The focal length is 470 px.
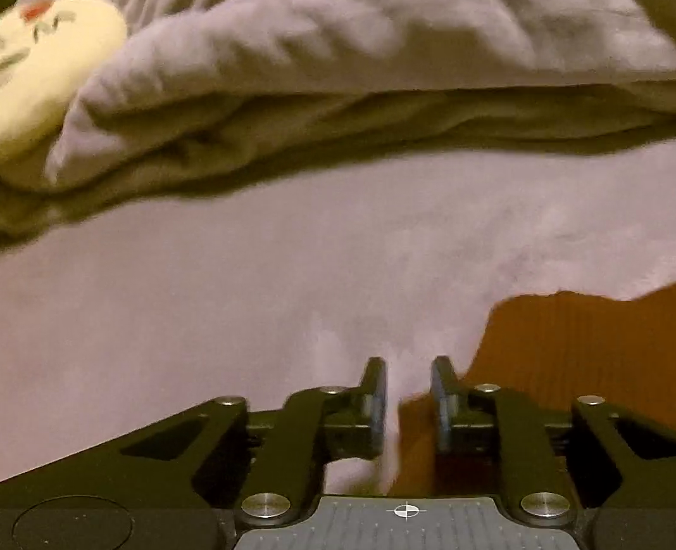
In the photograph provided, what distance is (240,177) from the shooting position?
38.7 cm

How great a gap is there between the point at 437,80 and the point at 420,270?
0.146m

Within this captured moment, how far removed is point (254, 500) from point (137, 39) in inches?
15.94

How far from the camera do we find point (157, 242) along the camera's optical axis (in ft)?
1.123

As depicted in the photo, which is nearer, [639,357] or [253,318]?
[639,357]

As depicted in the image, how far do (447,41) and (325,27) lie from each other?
84 millimetres

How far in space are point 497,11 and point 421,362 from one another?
0.757 ft

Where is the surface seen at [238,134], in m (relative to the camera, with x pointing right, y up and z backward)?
(-0.085, 0.115, -0.375)

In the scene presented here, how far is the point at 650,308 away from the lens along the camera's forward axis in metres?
0.158

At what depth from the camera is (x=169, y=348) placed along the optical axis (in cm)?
24.6

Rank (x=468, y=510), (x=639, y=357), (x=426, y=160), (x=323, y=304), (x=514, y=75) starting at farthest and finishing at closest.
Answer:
1. (x=426, y=160)
2. (x=514, y=75)
3. (x=323, y=304)
4. (x=639, y=357)
5. (x=468, y=510)

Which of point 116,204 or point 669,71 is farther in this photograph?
point 116,204

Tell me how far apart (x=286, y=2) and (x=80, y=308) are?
0.262m

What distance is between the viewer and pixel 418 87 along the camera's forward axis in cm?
30.9

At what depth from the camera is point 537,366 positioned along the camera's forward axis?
15.7cm

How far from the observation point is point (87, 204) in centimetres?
41.2

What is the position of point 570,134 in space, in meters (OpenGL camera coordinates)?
(0.164, 0.100, -0.298)

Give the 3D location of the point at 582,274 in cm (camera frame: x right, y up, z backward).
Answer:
(11.7, -0.1, -20.6)

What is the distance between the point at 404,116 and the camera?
33.4 cm

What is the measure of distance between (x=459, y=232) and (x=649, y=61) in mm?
183

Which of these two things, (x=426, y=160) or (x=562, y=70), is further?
(x=426, y=160)

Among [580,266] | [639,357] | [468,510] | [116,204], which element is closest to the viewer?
[468,510]

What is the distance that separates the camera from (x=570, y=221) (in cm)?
23.8
